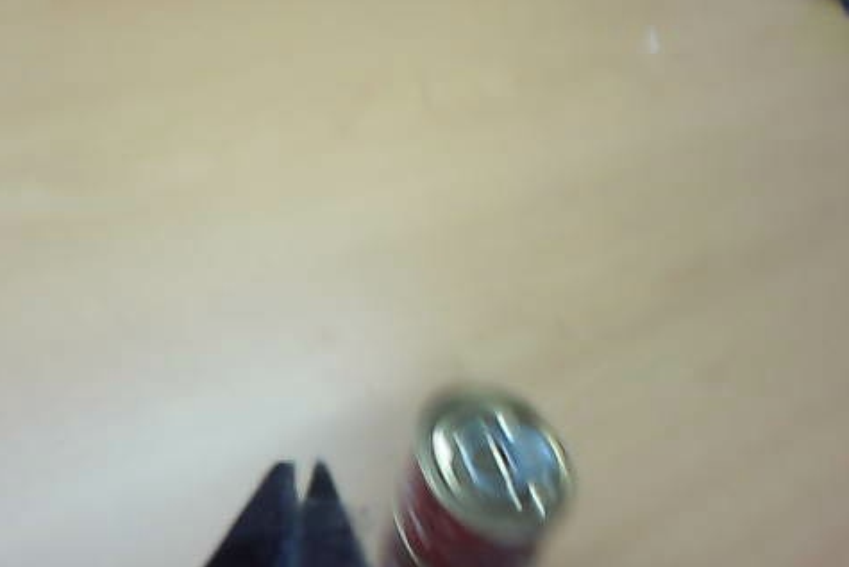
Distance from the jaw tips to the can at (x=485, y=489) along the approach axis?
I'd say 122 mm.
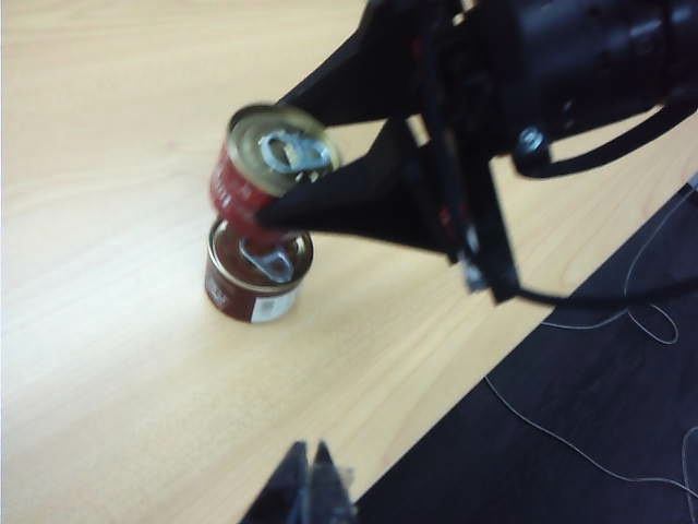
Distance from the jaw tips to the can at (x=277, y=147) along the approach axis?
I'd say 150 mm.
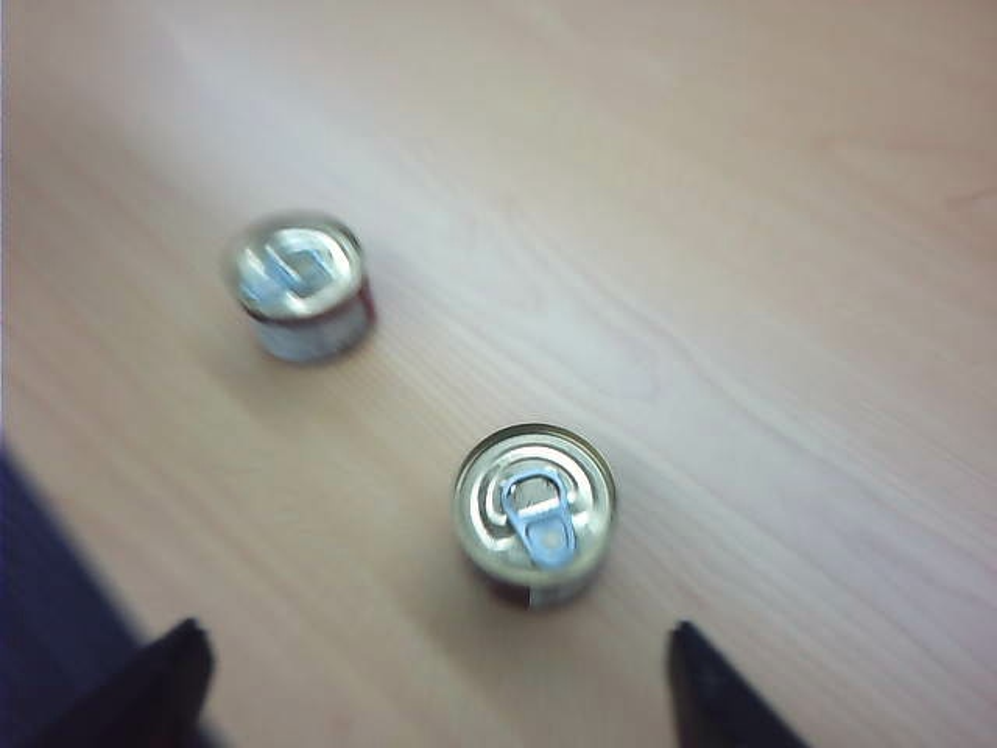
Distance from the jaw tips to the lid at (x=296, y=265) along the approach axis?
I'd say 204 mm.
